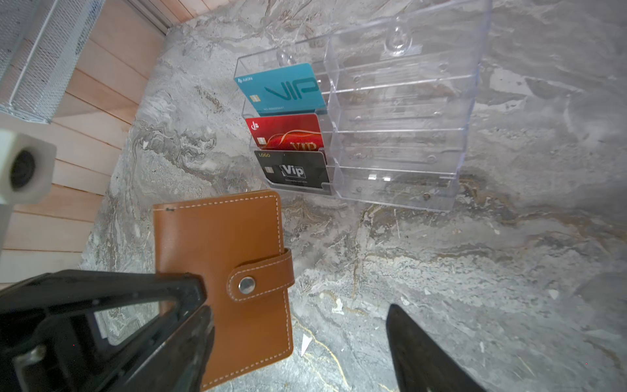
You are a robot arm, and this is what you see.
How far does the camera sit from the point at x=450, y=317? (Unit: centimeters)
17.2 centimeters or so.
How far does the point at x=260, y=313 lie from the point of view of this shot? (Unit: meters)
I'd say 0.139 meters.
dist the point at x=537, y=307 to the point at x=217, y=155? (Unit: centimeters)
About 38.0 centimeters.
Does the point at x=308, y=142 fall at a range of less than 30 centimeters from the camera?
Yes
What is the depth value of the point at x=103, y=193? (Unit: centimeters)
Depth: 55.3 centimeters.
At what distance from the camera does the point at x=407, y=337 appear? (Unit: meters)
The camera is 0.080 meters from the point at x=407, y=337.
